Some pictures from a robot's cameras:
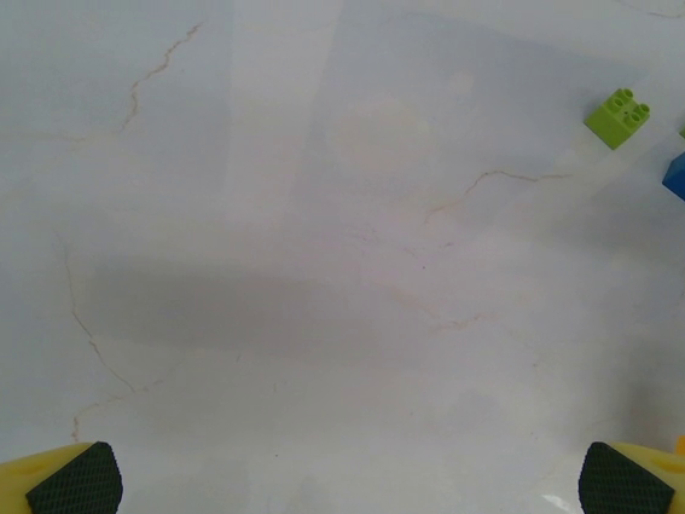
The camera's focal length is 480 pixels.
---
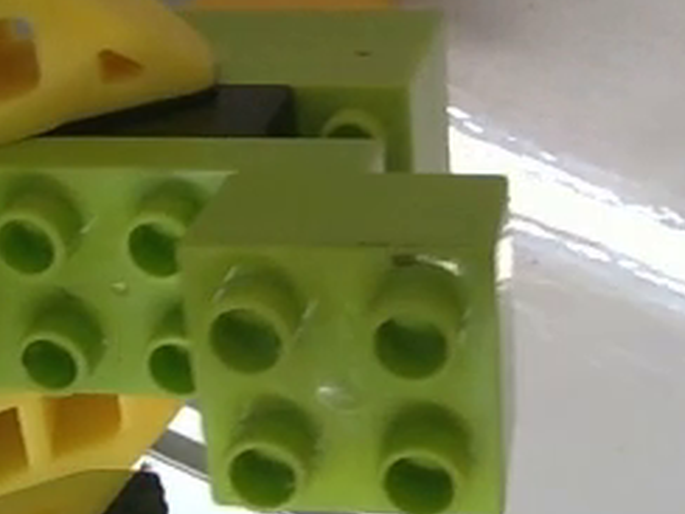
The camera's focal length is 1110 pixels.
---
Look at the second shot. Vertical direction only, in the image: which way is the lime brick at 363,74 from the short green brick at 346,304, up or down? Up.
